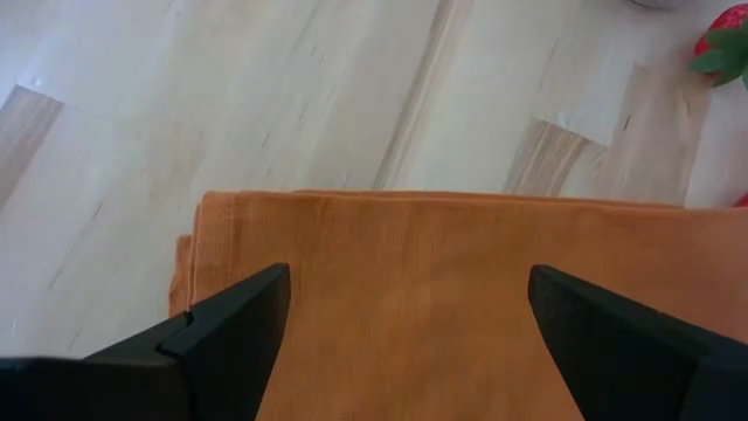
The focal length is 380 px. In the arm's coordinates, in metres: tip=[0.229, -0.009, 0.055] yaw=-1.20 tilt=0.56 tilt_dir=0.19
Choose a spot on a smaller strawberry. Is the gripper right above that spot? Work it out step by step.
Smaller strawberry: at (720, 48)
Spot straight below the gripper: (388, 283)
Offset right in the image ≈ 0.156 m
Offset up in the image ≈ 0.110 m
Image right, in the arm's axes = (cos(yaw), sin(yaw)) = (cos(-1.20), sin(-1.20)) = (0.362, -0.932)
Image up, in the arm's axes = (-sin(yaw), cos(yaw)) = (0.932, 0.362)
Move = offset right * image right + offset up * image up = 0.156 * (0.362, -0.932) + 0.110 * (0.932, 0.362) = (0.159, -0.106) m
Target = tip + move = (0.229, -0.009) + (0.159, -0.106) = (0.388, -0.115) m
Length of the move = sqrt(0.159^2 + (-0.106)^2) = 0.191 m
Lined up (within 0.02 m)? 0.191 >= 0.02, so no
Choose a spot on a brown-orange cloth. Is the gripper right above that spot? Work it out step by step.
Brown-orange cloth: at (414, 345)
Spot straight below the gripper: (388, 283)
Offset right in the image ≈ 0.010 m
Offset up in the image ≈ -0.026 m
Image right, in the arm's axes = (cos(yaw), sin(yaw)) = (cos(-1.20), sin(-1.20)) = (0.362, -0.932)
Image up, in the arm's axes = (-sin(yaw), cos(yaw)) = (0.932, 0.362)
Move = offset right * image right + offset up * image up = 0.010 * (0.362, -0.932) + (-0.026) * (0.932, 0.362) = (-0.021, -0.019) m
Target = tip + move = (0.229, -0.009) + (-0.021, -0.019) = (0.208, -0.028) m
Length of the move = sqrt((-0.021)^2 + (-0.019)^2) = 0.028 m
Lined up (within 0.02 m)? 0.028 >= 0.02, so no
